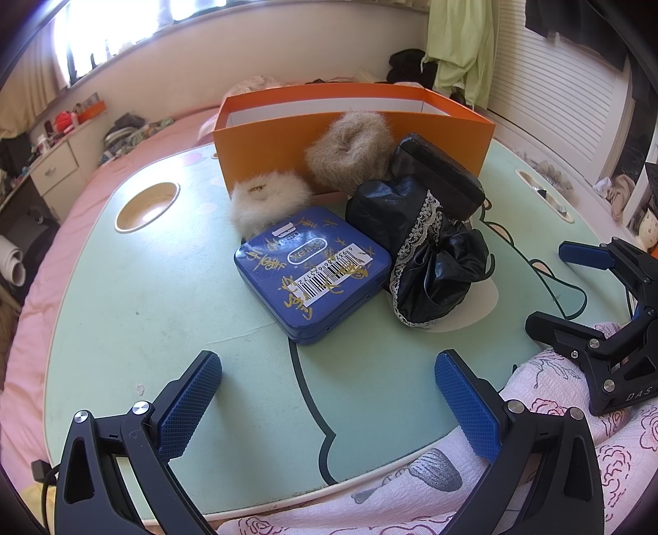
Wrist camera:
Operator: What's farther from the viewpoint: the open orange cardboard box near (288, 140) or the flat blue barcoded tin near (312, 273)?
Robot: the open orange cardboard box
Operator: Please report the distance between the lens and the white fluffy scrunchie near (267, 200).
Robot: 14.5 centimeters
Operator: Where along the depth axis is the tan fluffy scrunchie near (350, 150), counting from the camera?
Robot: 12.6 centimeters
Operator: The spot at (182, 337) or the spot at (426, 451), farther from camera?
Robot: the spot at (182, 337)
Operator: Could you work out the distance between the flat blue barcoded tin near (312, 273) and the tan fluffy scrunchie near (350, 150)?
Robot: 7.1 centimeters
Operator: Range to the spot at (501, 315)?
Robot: 12.5 centimeters
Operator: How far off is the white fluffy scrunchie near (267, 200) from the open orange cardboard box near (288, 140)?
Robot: 4.2 centimeters
